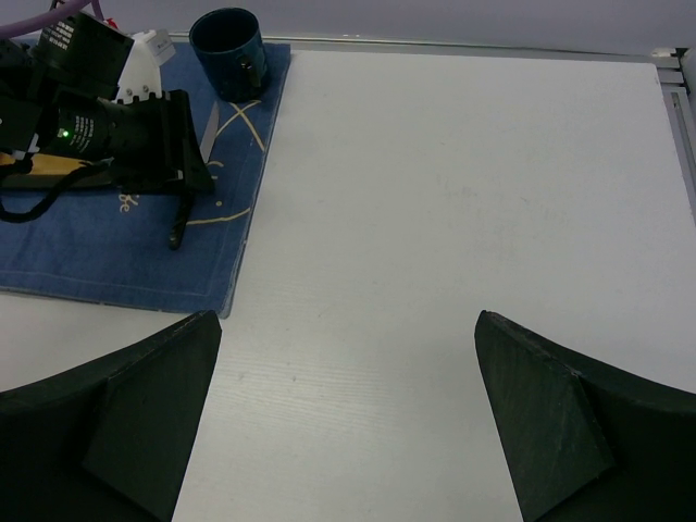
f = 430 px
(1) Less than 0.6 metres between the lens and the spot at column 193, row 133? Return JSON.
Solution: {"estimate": true}
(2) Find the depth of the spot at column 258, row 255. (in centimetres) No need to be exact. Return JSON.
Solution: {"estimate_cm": 48}
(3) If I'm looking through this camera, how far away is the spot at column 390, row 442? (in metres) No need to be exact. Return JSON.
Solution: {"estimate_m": 0.38}
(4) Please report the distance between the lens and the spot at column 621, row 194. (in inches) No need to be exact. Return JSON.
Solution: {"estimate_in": 19}
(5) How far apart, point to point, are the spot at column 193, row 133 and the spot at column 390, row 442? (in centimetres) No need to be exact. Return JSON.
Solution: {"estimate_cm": 36}
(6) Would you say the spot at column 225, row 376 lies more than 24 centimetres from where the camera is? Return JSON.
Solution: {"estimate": true}
